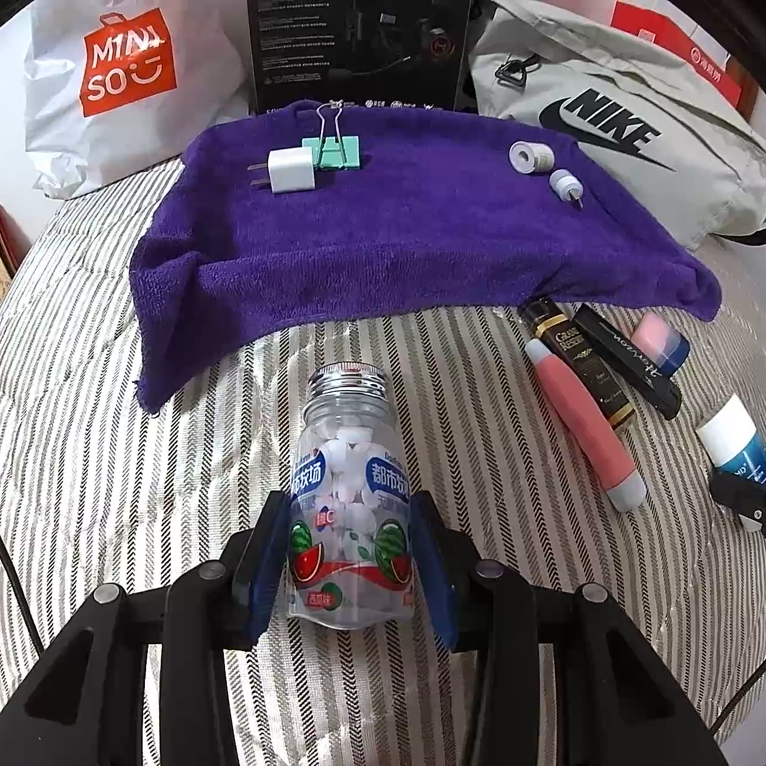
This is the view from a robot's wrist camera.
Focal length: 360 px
the candy bottle width across: 34 millimeters
range to the candy bottle: 91 millimeters
